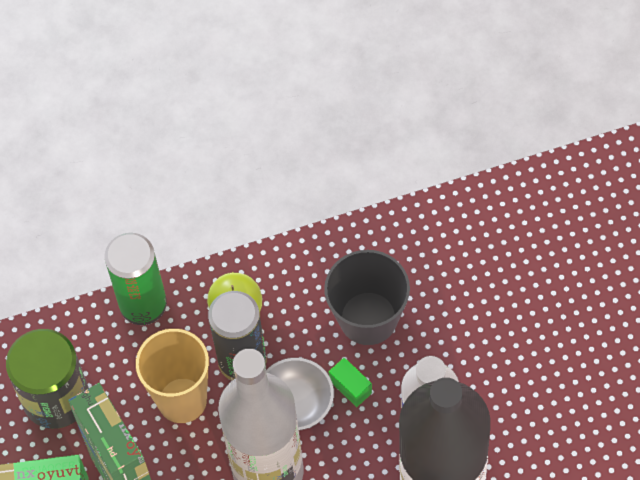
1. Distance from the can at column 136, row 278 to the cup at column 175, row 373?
0.13 m.
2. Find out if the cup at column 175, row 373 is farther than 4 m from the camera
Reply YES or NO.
NO.
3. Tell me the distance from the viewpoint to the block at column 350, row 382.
2.28 m.
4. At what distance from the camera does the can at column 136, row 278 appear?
2.24 m.
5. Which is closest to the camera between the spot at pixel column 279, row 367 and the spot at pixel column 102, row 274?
The spot at pixel column 279, row 367.
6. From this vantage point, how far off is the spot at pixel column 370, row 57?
3.43 m.
